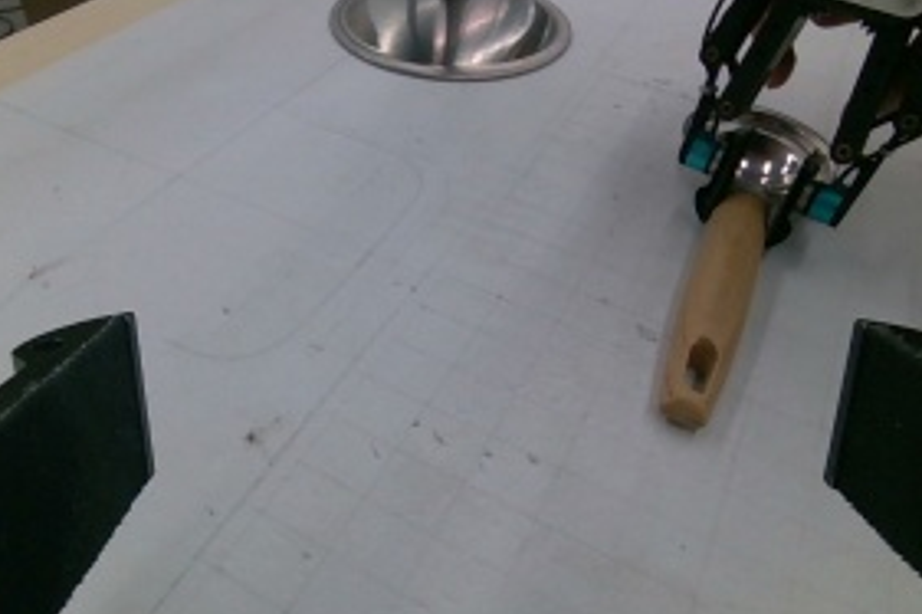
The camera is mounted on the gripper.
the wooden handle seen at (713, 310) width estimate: 0.8 inches.
